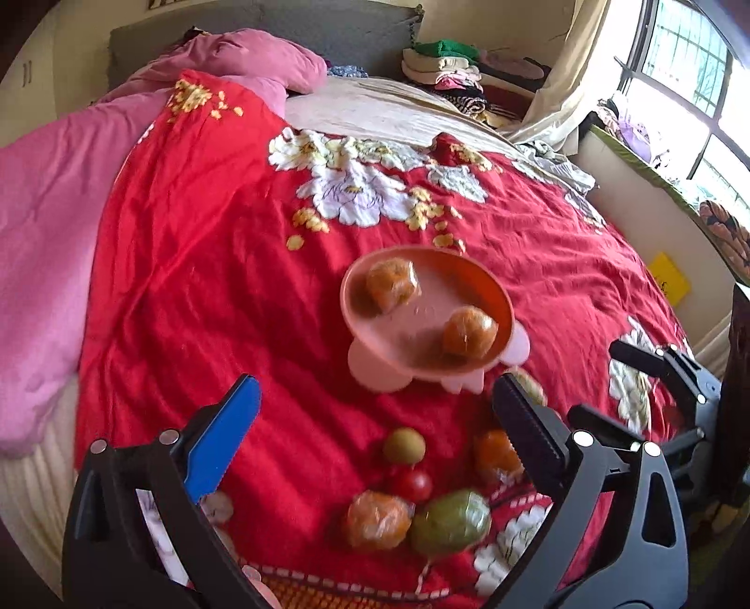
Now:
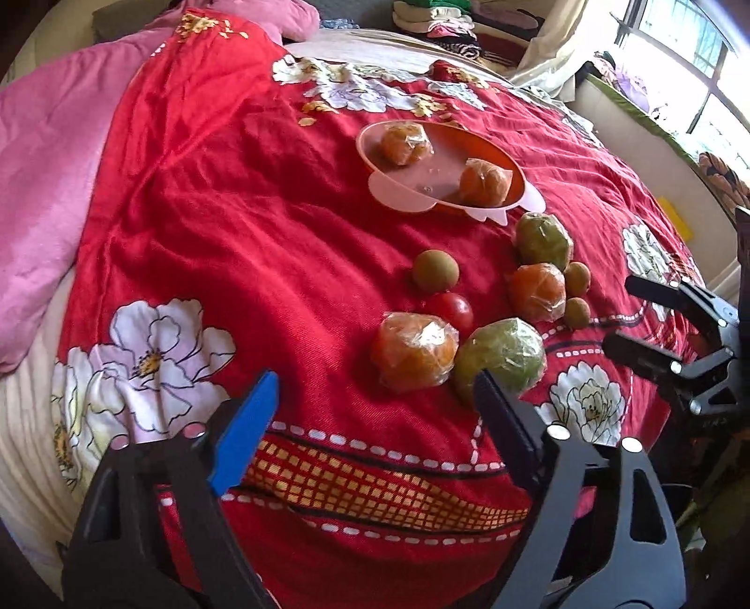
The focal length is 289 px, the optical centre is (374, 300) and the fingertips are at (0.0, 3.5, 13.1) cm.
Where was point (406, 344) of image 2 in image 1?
[365, 536]
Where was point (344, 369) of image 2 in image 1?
[319, 536]
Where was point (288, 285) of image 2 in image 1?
[274, 466]
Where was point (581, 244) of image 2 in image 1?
[560, 383]
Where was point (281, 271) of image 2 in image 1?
[267, 453]
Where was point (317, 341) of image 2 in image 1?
[298, 518]
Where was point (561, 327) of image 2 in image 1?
[518, 481]
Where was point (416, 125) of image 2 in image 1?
[405, 264]
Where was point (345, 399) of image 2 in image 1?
[319, 556]
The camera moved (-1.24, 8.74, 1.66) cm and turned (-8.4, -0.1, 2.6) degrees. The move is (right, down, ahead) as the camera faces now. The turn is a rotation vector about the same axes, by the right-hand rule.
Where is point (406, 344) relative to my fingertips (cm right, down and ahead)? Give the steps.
Same point in image 1: (365, 536)
Lens distortion: too large to triangulate
Depth by eye ≈ 11.6 cm
Right of the camera = (x - centre x) * depth / focal length = (406 - 374) * 11.6 / 289 = 1.3 cm
Down from the camera = (y - centre y) * depth / focal length = (344 - 300) * 11.6 / 289 = 1.8 cm
Offset = (right, down, depth) - fingertips = (1.3, 1.8, 11.6) - (0.0, 3.5, 13.1) = (1.3, -1.7, -1.5) cm
Between the fingers? no
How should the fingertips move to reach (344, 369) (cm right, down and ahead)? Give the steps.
Same point in image 1: (319, 536)
Lens distortion: too large to triangulate
Depth by eye ≈ 12.5 cm
Right of the camera = (x - centre x) * depth / focal length = (344 - 374) * 12.5 / 289 = -1.3 cm
Down from the camera = (y - centre y) * depth / focal length = (369 - 300) * 12.5 / 289 = 3.0 cm
Offset = (right, down, depth) - fingertips = (-1.3, 3.0, 12.5) - (0.0, 3.5, 13.1) = (-1.3, -0.5, -0.6) cm
Between the fingers? yes
